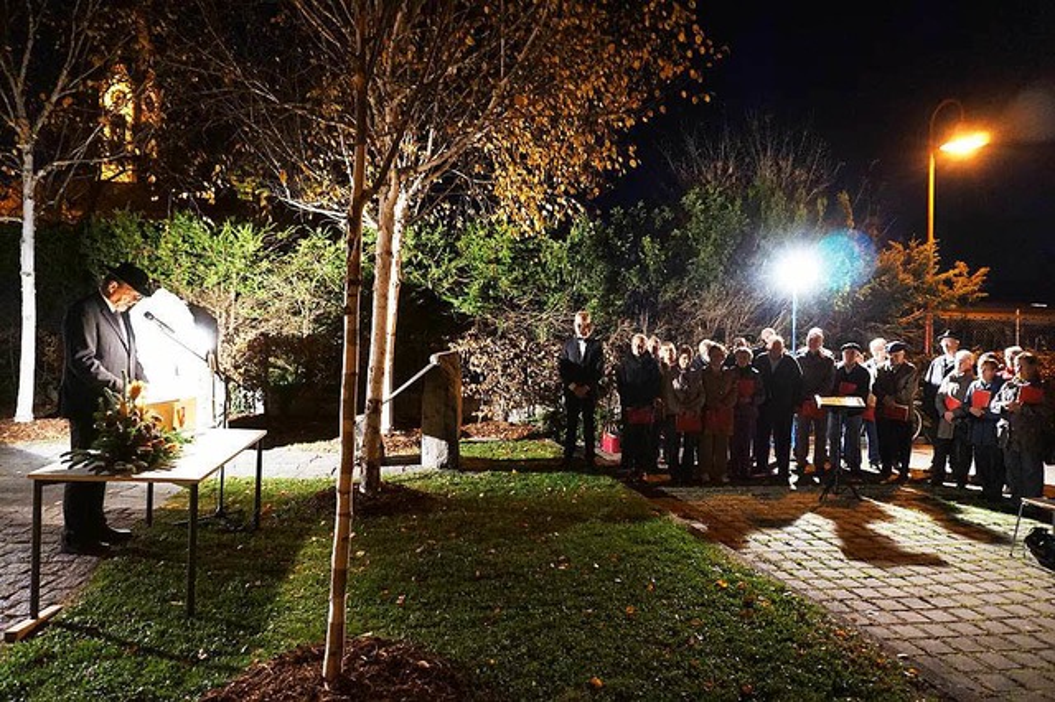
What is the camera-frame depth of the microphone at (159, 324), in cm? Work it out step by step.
Edges: (145, 311), (172, 334)
Real size parallel to the image plane ~ 32.1 cm
Size in the image = sqrt((172 - 145)**2 + (334 - 311)**2) = 35 px
Focal length ~ 740 px
Distance = focal length * real size / size in the image = 740 * 32.1 / 35 = 678.7 cm
